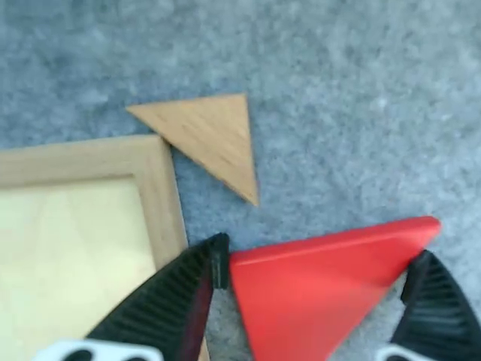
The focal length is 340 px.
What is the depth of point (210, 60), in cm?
9.8
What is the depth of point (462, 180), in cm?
10.5
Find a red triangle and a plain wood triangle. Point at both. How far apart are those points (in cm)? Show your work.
Red triangle: pixel (304, 292), depth ≈ 11.3 cm
Plain wood triangle: pixel (207, 128), depth ≈ 9.5 cm
Offset across the image ≈ 6.0 cm
Depth offset = 11.3 - 9.5 = 1.8 cm
Straight-line distance = √(offset across the image² + depth offset²) = √(6.0² + 1.8²) = 6.3 cm
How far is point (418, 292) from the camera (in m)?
0.090
